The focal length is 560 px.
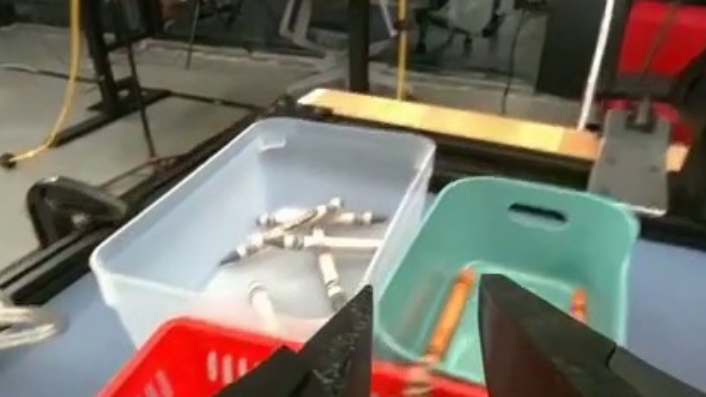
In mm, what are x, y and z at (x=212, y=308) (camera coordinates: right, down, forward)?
(-59, 46, 233)

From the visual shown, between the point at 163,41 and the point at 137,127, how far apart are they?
1444 millimetres

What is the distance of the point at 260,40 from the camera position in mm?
3461

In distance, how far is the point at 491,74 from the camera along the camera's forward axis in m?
3.157

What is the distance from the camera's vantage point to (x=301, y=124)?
0.385m

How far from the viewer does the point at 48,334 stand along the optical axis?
0.856ft

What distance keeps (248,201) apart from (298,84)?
265.5 cm

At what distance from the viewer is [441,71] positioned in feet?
10.514

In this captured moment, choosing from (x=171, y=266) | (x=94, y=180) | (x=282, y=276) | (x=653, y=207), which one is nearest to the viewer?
(x=171, y=266)

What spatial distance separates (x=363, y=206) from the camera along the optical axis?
1.290ft

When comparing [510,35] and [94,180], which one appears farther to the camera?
[510,35]

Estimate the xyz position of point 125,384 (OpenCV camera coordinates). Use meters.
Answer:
(-0.084, 0.069, 0.205)

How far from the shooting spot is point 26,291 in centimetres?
31.0

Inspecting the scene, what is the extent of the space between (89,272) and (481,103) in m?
2.608

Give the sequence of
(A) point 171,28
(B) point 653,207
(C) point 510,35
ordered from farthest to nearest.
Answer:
1. (A) point 171,28
2. (C) point 510,35
3. (B) point 653,207

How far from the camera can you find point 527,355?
0.078 meters

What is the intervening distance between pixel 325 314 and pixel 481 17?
3414 mm

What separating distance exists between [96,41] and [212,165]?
242.3 cm

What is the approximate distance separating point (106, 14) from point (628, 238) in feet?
8.993

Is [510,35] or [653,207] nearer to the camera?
[653,207]

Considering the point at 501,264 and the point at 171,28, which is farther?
the point at 171,28

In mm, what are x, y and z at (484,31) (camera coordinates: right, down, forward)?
(801, -1013, 3358)

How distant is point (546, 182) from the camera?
426mm
